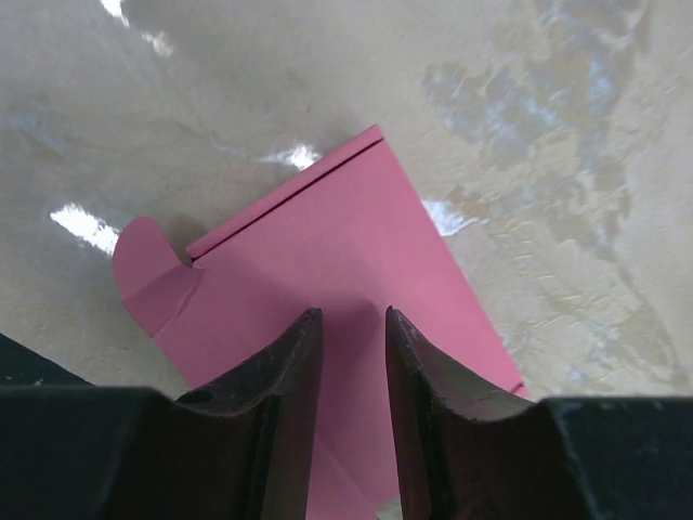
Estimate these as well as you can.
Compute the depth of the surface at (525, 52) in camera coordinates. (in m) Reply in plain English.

In this image, the depth of the surface at (525, 52) is roughly 0.191 metres.

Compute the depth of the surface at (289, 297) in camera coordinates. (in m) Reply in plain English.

In this image, the depth of the surface at (289, 297) is roughly 0.153 metres.

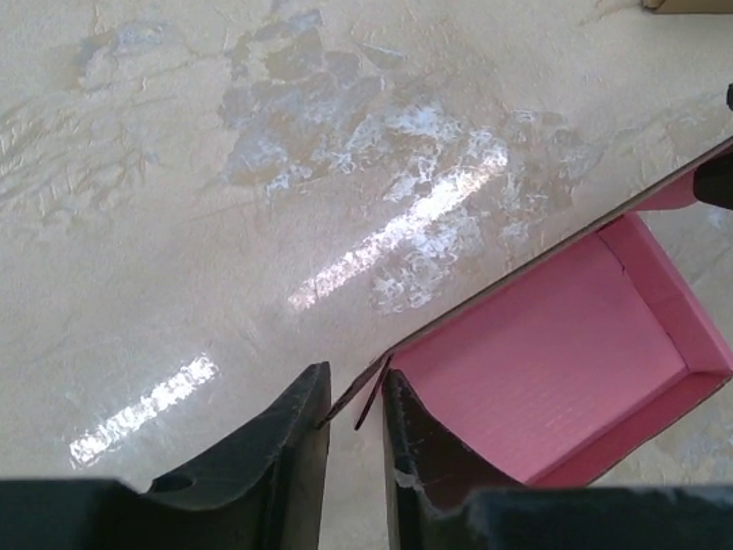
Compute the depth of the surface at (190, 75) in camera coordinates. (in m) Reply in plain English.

In this image, the depth of the surface at (190, 75) is roughly 0.239 metres.

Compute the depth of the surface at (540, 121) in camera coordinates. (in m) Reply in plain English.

In this image, the depth of the surface at (540, 121) is roughly 0.244 metres.

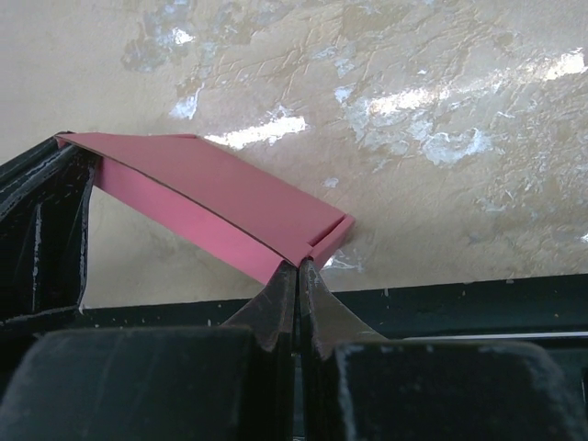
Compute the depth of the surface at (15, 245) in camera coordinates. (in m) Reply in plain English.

In this image, the depth of the surface at (15, 245) is roughly 0.147 metres.

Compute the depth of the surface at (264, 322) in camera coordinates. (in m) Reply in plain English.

In this image, the depth of the surface at (264, 322) is roughly 0.084 metres.

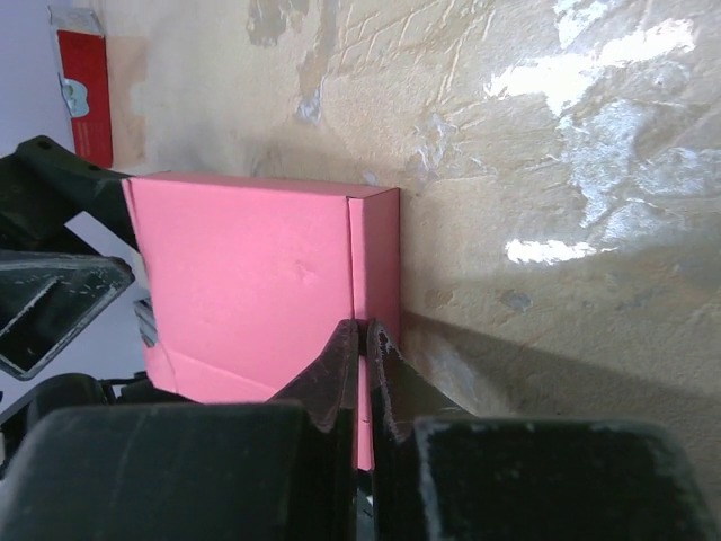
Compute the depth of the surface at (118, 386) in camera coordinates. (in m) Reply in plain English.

In this image, the depth of the surface at (118, 386) is roughly 0.441 metres.

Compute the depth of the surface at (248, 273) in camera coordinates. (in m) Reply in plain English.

In this image, the depth of the surface at (248, 273) is roughly 0.167 metres.

